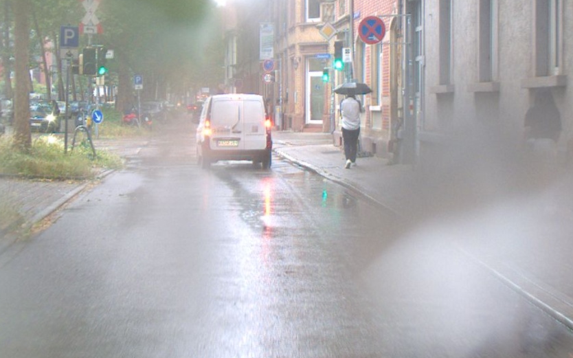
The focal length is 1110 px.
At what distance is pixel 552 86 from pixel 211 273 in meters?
5.82

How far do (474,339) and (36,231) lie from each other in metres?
6.36

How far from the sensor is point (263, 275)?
33.5 feet

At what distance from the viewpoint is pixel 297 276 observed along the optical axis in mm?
10080

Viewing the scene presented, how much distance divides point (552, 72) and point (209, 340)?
9737 millimetres

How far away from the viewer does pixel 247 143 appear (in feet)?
89.0

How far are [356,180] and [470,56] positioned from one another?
324 centimetres

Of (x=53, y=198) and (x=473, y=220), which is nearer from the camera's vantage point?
(x=473, y=220)

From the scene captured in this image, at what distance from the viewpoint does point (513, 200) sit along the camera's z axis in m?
13.9

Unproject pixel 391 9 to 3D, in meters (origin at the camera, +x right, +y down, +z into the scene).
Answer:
(2.60, -4.02, 27.52)

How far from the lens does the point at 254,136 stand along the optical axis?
1069 inches

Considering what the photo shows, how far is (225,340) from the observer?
7298 mm

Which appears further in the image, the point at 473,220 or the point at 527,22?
the point at 527,22

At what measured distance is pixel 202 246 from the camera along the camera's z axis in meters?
12.1

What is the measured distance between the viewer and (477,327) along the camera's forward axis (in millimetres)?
8042

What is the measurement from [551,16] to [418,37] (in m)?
9.71

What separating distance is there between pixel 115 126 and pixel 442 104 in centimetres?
3653

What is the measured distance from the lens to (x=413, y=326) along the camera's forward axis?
796 cm

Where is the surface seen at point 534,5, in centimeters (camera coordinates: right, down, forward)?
(356, -237, 1592)

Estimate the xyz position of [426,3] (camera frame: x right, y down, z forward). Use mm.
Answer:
(2923, -3520, 23198)
